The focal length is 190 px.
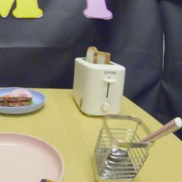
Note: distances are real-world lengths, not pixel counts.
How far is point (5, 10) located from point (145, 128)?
813mm

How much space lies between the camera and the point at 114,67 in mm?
570

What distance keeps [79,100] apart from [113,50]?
50.3 centimetres

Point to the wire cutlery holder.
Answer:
(120, 150)

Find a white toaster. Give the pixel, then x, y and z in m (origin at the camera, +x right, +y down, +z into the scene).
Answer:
[98, 87], at (0.022, -0.012, 0.556)

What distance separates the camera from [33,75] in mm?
875

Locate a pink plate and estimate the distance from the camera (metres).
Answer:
(26, 163), 0.298 metres

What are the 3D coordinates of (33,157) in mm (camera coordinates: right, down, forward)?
(-100, 142, 322)

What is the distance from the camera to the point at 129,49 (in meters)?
1.046

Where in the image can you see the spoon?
(168, 128)

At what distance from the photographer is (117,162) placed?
0.319 m

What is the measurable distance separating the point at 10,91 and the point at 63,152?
387 millimetres

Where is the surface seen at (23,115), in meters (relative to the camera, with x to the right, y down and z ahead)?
(-0.194, 0.081, 0.514)

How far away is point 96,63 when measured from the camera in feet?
2.072

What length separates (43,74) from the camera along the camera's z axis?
0.895 metres

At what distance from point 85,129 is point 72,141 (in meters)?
0.075

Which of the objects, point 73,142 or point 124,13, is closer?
point 73,142

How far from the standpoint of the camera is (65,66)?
925 mm

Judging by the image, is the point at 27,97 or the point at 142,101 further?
the point at 142,101

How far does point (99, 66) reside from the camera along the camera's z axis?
55.2cm
